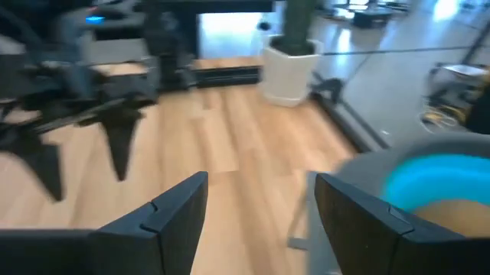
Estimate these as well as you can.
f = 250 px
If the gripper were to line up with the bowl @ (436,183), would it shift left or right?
right

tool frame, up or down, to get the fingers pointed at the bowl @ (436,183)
down

